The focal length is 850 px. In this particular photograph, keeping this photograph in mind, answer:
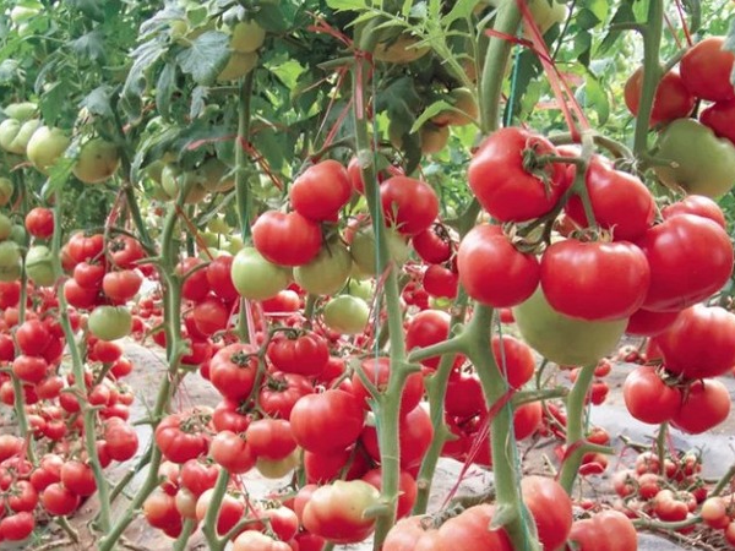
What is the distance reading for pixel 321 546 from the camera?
145cm

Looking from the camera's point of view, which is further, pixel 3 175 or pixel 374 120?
pixel 3 175

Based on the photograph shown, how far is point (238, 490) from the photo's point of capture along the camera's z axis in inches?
71.1

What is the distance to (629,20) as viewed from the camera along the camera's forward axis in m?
0.89

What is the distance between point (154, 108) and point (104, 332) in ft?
1.58

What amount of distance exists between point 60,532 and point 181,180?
2795 mm

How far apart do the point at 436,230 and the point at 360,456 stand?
0.33m

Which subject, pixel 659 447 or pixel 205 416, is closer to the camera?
pixel 205 416

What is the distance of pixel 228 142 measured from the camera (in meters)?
1.29

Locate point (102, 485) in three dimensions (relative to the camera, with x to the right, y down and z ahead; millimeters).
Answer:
(-773, 612, 2446)

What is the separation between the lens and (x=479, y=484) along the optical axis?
389 cm

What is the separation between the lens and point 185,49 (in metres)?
1.08

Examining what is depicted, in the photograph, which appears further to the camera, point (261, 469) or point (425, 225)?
point (261, 469)

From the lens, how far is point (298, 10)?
1.15 metres

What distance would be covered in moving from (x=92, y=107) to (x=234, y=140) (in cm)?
34

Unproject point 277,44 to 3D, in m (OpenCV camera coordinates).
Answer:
(-0.13, -0.32, 1.19)

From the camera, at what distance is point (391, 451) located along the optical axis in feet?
2.92

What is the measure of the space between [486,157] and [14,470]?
2.69 meters

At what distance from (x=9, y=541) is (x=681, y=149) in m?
3.03

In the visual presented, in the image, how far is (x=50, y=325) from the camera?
2.43 m

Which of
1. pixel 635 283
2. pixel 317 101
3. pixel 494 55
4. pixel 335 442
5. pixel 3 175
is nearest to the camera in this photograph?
pixel 635 283

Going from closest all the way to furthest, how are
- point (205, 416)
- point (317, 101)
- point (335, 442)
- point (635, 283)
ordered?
point (635, 283), point (335, 442), point (317, 101), point (205, 416)

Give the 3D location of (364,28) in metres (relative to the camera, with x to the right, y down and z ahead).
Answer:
(0.00, -0.29, 0.99)
